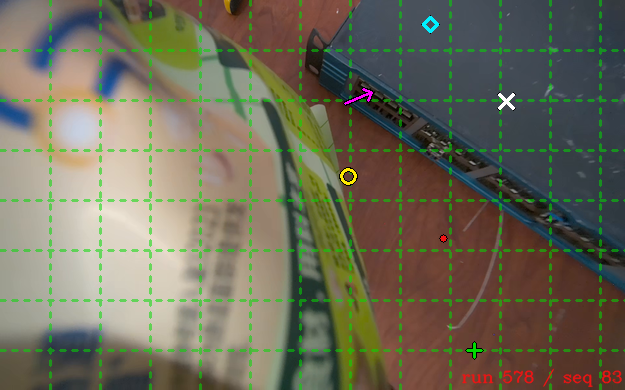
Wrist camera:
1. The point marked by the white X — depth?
0.179 metres.
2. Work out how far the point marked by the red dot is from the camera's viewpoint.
0.205 metres.
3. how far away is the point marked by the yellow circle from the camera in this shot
0.210 metres.
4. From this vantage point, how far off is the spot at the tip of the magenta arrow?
0.189 metres.
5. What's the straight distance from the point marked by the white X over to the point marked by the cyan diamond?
0.087 metres.
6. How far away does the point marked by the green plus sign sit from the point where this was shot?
0.192 metres.
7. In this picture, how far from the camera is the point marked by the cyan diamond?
0.187 metres.
